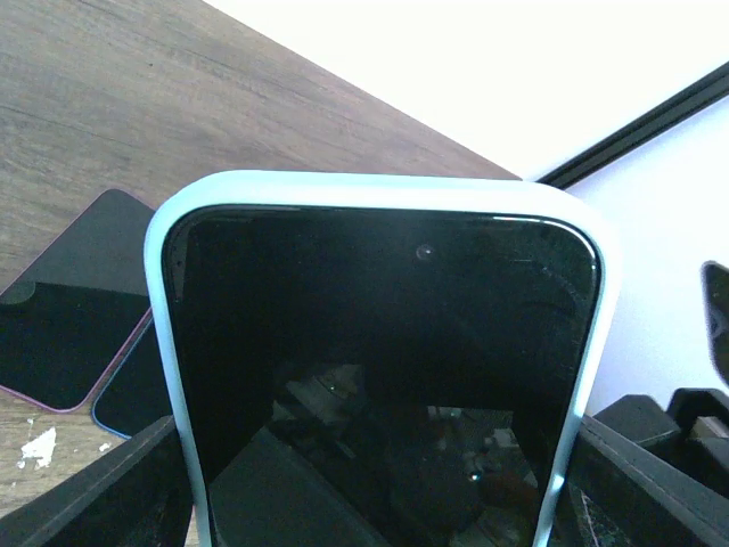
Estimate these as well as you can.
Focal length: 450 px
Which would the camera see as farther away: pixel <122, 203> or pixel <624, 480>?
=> Depth comparison of pixel <122, 203> and pixel <624, 480>: the farther is pixel <122, 203>.
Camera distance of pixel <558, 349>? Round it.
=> In this image, the depth of pixel <558, 349> is roughly 7 cm.
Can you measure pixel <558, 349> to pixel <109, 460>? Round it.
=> Taking depth into account, pixel <558, 349> and pixel <109, 460> are 7 cm apart.
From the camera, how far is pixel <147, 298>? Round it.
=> The distance between the lens and pixel <147, 298> is 30 cm.
